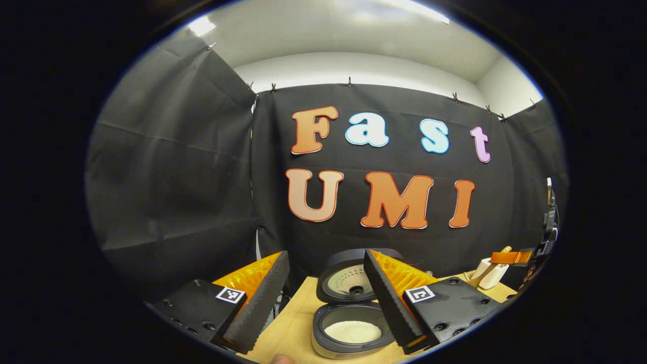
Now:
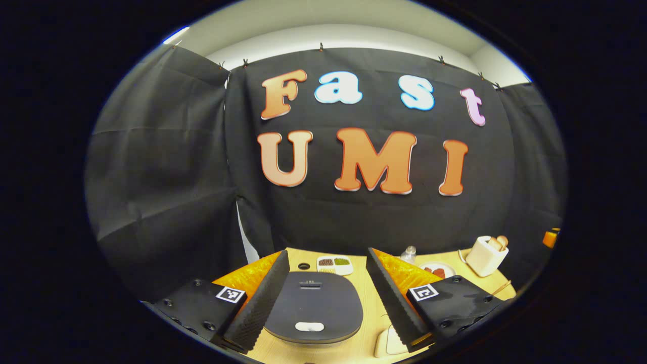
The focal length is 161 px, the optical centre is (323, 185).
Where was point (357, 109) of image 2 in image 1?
[384, 153]
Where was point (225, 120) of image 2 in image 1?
[251, 148]
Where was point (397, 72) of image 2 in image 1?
[418, 115]
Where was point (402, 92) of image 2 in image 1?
[423, 136]
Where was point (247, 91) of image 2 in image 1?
[275, 120]
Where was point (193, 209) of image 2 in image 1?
[217, 236]
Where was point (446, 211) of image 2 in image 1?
[454, 241]
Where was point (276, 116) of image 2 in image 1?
[307, 152]
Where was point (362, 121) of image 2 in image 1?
[387, 164]
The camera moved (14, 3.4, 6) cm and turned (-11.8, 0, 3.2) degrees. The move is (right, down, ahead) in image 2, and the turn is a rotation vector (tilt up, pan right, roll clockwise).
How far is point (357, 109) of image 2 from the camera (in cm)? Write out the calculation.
Same point in image 1: (384, 153)
Lens distortion: too large to triangulate
Estimated depth ~ 65.8 cm
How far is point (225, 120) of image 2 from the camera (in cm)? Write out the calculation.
Same point in image 1: (251, 148)
Lens distortion: too large to triangulate
Estimated depth ~ 80.8 cm
